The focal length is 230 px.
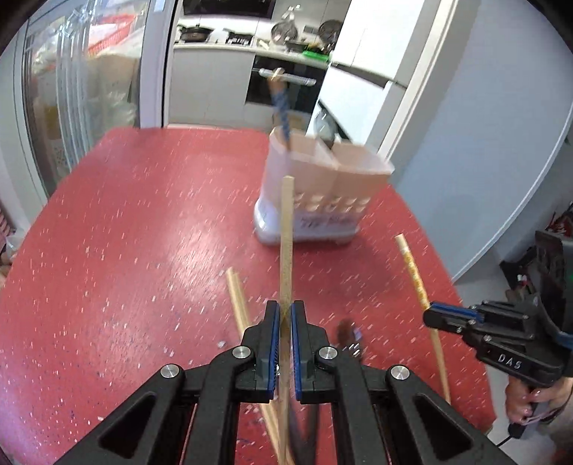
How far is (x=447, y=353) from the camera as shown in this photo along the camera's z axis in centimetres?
26.1

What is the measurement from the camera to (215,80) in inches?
65.32

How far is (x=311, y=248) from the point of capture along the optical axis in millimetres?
349

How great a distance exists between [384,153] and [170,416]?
770 millimetres

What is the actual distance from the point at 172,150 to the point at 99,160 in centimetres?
21.2

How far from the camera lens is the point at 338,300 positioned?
0.297m

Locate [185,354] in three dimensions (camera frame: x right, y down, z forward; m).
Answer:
(-0.108, 0.128, 0.204)

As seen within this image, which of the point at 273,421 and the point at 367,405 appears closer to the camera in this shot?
the point at 367,405

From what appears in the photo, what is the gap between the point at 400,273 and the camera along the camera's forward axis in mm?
363

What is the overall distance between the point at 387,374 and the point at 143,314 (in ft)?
0.865

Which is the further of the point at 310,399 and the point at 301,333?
the point at 301,333

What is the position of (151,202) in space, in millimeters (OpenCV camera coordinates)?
(-242, -57, 362)

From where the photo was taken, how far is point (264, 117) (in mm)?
1966

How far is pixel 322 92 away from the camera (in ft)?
4.242

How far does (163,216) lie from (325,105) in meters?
1.192

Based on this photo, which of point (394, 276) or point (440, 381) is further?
point (394, 276)

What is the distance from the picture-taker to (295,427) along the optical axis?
0.561 ft
